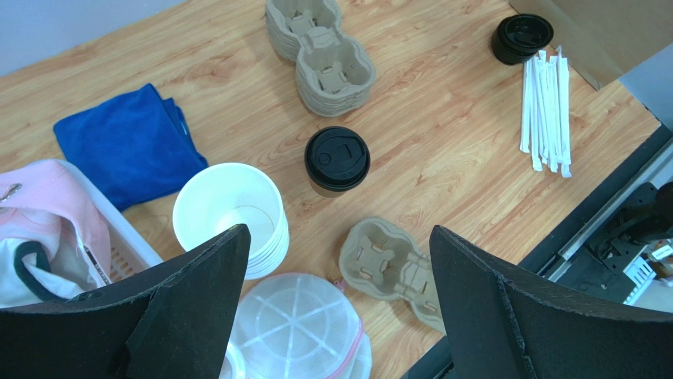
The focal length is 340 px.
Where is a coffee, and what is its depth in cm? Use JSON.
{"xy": [337, 151], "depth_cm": 44.6}
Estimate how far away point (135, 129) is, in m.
0.488
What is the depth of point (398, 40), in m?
0.647
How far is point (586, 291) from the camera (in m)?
0.548
